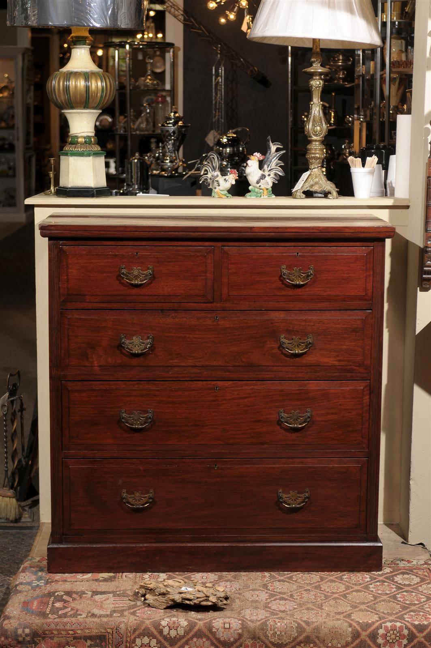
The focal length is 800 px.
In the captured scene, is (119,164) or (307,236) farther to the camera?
(119,164)

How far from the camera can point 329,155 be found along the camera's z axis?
637cm

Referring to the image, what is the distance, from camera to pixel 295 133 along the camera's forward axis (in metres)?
7.24

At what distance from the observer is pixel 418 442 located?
108 inches

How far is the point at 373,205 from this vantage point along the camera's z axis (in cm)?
274

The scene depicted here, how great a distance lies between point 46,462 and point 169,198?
3.47 feet

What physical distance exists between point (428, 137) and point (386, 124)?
198 cm

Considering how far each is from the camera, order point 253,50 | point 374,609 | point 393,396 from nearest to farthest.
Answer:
point 374,609
point 393,396
point 253,50

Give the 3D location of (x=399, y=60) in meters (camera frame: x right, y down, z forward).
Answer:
(1.06, -1.51, 4.57)

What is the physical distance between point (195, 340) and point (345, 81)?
4954 millimetres

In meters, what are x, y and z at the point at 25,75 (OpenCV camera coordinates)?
(-2.99, -3.92, 12.54)

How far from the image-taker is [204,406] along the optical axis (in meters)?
2.50

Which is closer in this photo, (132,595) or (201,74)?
(132,595)

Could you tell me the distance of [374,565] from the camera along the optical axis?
259 centimetres

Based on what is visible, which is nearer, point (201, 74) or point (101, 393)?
point (101, 393)

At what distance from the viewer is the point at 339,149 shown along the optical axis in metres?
6.77

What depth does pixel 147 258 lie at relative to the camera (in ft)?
7.98

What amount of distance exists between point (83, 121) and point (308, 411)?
1.26 meters

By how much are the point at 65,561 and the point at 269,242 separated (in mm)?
1208

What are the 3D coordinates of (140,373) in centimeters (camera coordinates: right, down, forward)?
(-23, 15, 248)

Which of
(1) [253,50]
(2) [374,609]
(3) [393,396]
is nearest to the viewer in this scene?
(2) [374,609]

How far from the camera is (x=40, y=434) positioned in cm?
291

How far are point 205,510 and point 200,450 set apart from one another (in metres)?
0.20
